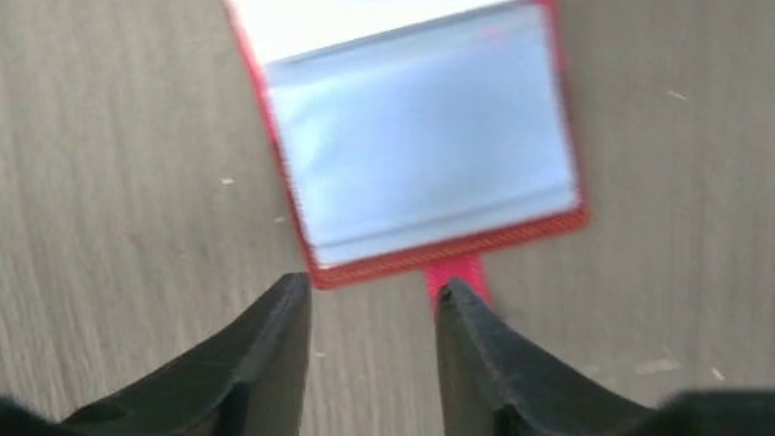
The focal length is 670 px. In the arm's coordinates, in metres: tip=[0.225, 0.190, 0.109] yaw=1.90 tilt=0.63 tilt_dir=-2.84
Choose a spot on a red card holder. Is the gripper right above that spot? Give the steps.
Red card holder: at (420, 258)
Spot straight below the gripper: (367, 200)
Offset right in the image ≈ 0.019 m
Offset up in the image ≈ -0.021 m
Image right, in the arm's axes = (cos(yaw), sin(yaw)) = (cos(1.90), sin(1.90)) = (-0.323, 0.946)
Image up, in the arm's axes = (-sin(yaw), cos(yaw)) = (-0.946, -0.323)
Move = offset right × image right + offset up × image up = 0.019 × (-0.323, 0.946) + (-0.021) × (-0.946, -0.323) = (0.014, 0.025) m
New position = tip + move = (0.225, 0.190) + (0.014, 0.025) = (0.239, 0.215) m
Distance to move = √(0.014² + 0.025²) = 0.029 m
Lined up (within 0.02 m)? 0.029 ≥ 0.02, so no
